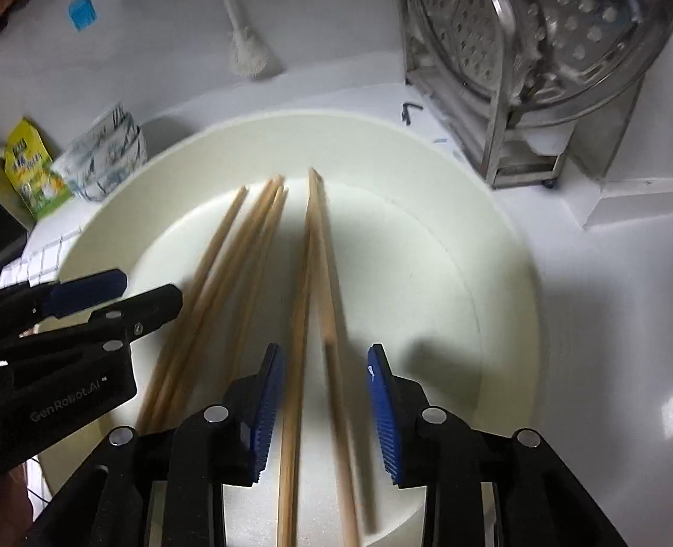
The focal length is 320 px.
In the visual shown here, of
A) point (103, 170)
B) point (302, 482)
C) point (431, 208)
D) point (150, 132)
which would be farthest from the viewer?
point (150, 132)

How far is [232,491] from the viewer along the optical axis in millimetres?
132

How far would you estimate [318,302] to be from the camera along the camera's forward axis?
0.18m

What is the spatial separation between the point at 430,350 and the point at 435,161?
0.10 m

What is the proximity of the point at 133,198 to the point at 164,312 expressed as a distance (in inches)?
4.99

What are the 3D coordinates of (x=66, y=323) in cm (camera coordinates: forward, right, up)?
(15.9, -18.7, -3.3)

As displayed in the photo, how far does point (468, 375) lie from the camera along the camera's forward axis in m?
0.15

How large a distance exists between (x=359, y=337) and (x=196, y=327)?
10.1 centimetres

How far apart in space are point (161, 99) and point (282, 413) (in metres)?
0.41

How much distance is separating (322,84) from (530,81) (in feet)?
0.90

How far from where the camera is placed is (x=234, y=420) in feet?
0.24

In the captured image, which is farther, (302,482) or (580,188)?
(580,188)

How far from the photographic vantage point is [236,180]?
0.771 feet

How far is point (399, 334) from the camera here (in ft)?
0.54

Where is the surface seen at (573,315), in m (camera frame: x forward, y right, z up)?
(0.169, 0.160, -0.026)

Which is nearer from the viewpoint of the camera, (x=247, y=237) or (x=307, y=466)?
(x=307, y=466)

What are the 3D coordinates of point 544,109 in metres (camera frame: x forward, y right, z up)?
(0.138, 0.122, 0.097)

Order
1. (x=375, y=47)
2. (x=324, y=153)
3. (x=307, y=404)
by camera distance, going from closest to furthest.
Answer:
1. (x=307, y=404)
2. (x=324, y=153)
3. (x=375, y=47)

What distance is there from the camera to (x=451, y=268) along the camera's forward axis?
6.99 inches

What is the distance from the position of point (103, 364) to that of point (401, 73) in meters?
0.42

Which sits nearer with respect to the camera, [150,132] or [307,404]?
[307,404]

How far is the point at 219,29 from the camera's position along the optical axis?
0.888 ft

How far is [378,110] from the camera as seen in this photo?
1.051 ft
